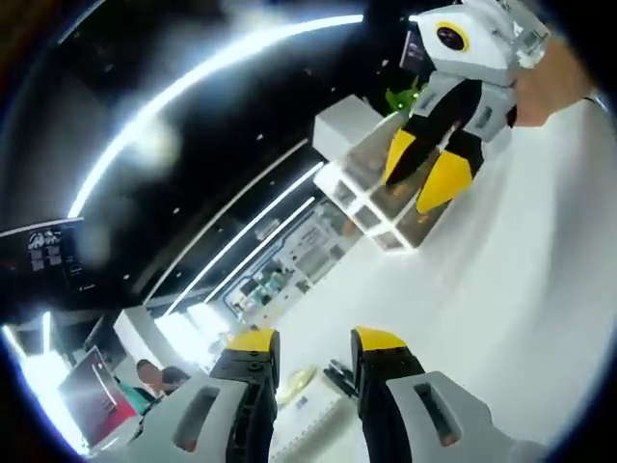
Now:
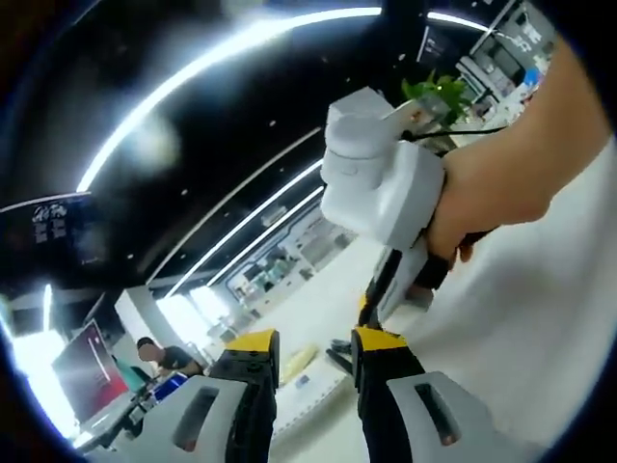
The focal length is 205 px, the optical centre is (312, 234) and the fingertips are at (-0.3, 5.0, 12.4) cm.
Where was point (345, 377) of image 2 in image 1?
[342, 398]
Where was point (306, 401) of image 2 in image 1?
[305, 421]
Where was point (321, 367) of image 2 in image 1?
[319, 388]
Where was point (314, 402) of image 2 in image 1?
[313, 422]
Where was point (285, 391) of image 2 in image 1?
[286, 411]
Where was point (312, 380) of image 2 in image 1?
[311, 401]
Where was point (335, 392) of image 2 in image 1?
[334, 410]
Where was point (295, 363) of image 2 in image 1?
[295, 382]
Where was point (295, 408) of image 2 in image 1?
[295, 428]
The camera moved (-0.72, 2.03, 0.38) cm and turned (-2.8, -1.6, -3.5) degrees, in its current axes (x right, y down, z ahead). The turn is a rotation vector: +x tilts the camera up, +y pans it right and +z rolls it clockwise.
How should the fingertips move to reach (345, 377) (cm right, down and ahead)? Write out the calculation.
Same point in image 1: (342, 398)
Lens distortion: too large to triangulate
Depth ≈ 14.4 cm
Right of the camera ≈ 2.8 cm
Down from the camera ≈ 12.3 cm
From the fingertips = (right, down, depth) - fingertips = (2.8, 12.3, 14.4) - (-0.3, 5.0, 12.4) = (3.1, 7.3, 2.0) cm
Would the fingertips close on that exact spot? no
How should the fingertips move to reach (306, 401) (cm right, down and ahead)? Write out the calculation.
Same point in image 1: (305, 421)
Lens distortion: too large to triangulate
Depth ≈ 13.9 cm
Right of the camera ≈ -0.6 cm
Down from the camera ≈ 15.0 cm
From the fingertips = (right, down, depth) - fingertips = (-0.6, 15.0, 13.9) - (-0.3, 5.0, 12.4) = (-0.3, 10.0, 1.5) cm
Would the fingertips close on that exact spot? no
